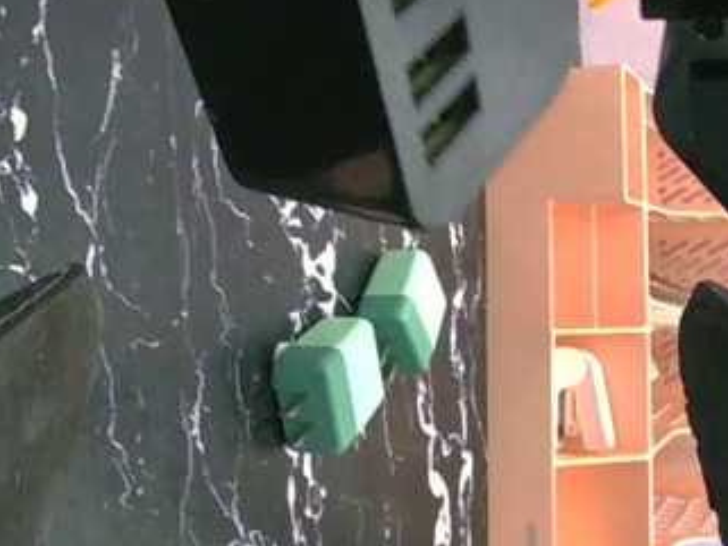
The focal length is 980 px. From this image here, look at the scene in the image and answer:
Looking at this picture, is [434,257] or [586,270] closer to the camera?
[434,257]

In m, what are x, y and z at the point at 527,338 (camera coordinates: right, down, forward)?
(0.101, 0.039, 0.610)

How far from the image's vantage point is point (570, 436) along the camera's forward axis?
2.067 ft

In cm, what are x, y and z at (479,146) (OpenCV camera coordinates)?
(1.5, -1.6, 12.4)

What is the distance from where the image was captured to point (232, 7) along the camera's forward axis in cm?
10.5

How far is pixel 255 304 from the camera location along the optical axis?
381 mm

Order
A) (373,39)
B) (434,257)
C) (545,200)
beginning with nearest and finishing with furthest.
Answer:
(373,39)
(434,257)
(545,200)

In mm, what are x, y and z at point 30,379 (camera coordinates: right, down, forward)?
(-42, 13, 127)

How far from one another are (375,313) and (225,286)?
0.345ft

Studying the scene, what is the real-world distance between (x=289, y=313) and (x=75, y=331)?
26.2 centimetres

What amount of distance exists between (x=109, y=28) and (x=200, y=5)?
213mm

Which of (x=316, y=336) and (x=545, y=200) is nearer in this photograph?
(x=316, y=336)

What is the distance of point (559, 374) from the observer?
2.013 feet

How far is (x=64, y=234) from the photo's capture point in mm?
289

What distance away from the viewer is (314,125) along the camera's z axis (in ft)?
0.363

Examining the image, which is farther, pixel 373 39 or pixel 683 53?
pixel 683 53

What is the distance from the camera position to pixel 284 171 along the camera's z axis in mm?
116

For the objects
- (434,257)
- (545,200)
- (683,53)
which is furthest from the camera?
(545,200)

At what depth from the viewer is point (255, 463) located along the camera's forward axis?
1.257 ft

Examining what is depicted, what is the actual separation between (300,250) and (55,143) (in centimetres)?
14.4

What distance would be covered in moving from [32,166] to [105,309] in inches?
2.05

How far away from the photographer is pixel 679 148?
0.925 ft

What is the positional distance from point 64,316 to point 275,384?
10.04 inches
